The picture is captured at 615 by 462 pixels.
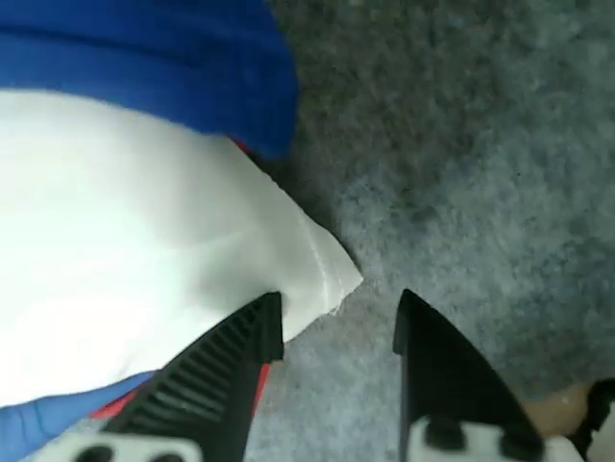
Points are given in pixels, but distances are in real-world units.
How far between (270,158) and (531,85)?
79 millimetres

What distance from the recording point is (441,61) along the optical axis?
0.124 metres

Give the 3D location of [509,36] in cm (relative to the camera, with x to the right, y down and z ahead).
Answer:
(5.7, -5.4, 12.1)

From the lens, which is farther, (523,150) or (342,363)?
(342,363)

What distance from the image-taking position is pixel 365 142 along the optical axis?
13.3cm

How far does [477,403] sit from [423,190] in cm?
7.1

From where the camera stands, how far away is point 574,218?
0.461 ft

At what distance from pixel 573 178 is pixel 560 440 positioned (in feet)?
0.350

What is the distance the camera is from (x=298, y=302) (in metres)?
0.139

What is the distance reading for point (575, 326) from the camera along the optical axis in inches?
6.09

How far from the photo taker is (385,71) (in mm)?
125

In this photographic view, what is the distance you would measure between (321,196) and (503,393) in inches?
3.01

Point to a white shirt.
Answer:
(126, 261)

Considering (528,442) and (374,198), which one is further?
(374,198)

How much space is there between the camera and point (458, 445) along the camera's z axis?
2.82 inches

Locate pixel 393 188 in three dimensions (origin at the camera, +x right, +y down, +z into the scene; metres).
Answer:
(0.028, -0.014, 0.138)

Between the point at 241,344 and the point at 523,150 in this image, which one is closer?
the point at 241,344

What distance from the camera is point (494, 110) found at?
12.9 cm
